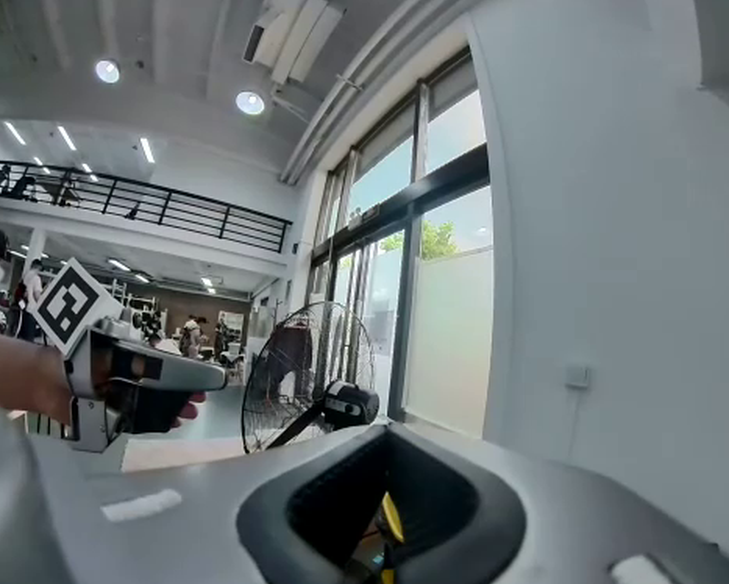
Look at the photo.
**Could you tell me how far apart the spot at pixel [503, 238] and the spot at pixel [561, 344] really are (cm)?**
approx. 54.8 centimeters

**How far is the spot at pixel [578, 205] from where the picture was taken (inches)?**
approx. 28.6 inches

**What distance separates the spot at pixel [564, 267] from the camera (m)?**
approx. 0.748 meters

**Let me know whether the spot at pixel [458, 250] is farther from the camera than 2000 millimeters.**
no

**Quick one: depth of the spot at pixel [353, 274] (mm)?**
approx. 2844 millimeters

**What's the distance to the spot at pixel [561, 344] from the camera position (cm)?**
approx. 70.4 centimeters

